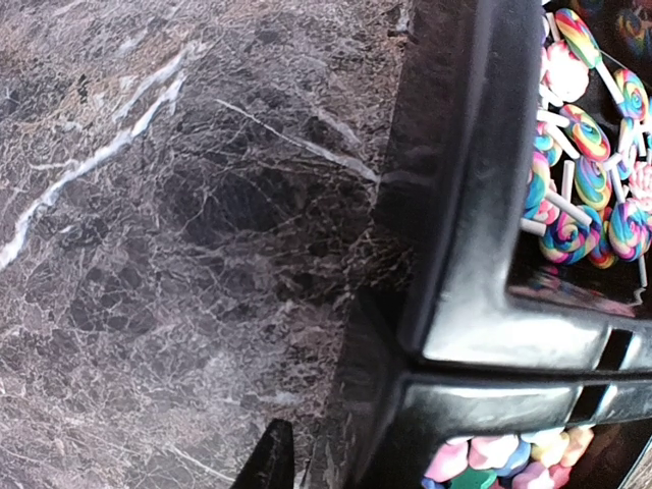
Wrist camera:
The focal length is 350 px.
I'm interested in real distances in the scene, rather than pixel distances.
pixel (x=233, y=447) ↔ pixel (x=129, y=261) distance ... 9 centimetres
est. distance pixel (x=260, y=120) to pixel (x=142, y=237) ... 6 centimetres
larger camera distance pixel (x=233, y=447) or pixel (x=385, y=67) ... pixel (x=233, y=447)
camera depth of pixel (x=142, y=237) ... 11 centimetres
